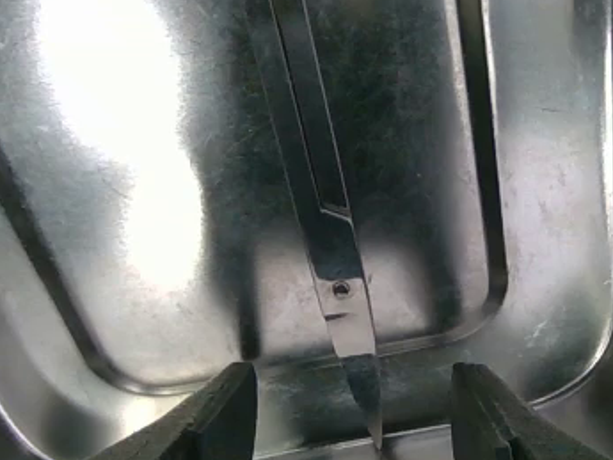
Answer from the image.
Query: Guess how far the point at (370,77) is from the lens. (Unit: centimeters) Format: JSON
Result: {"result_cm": 12.8}
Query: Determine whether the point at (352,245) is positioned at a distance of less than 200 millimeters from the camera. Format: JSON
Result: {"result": true}
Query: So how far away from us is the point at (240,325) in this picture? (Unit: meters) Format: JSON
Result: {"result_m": 0.155}
